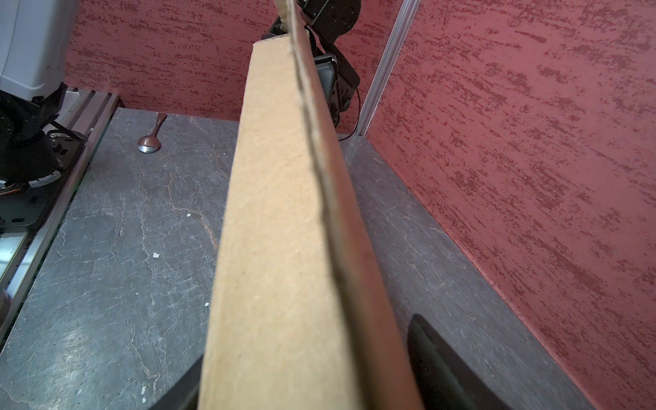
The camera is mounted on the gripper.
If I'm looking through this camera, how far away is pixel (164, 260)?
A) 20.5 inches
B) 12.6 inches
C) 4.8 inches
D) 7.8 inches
B)
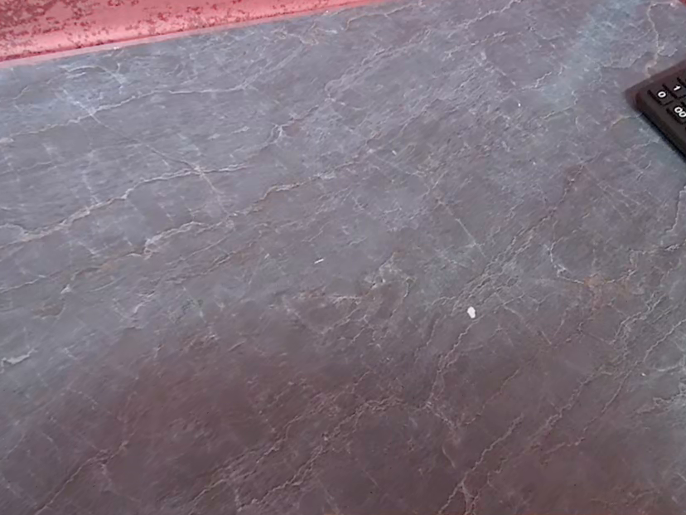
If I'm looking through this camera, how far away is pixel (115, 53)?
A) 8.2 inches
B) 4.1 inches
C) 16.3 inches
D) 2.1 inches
C)
